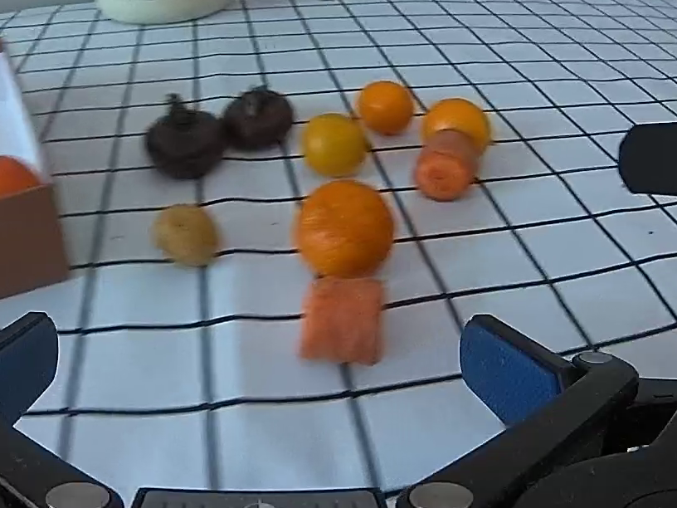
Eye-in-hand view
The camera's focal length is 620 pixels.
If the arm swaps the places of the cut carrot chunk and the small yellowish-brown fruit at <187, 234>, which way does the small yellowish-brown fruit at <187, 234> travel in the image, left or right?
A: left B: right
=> B
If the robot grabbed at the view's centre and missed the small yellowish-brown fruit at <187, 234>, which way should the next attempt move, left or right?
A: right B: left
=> B
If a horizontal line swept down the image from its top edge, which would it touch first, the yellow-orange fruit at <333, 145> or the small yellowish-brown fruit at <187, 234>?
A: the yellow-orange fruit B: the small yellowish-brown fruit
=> A
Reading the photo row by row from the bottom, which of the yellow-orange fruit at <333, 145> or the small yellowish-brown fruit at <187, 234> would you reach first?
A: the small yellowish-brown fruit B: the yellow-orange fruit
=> A
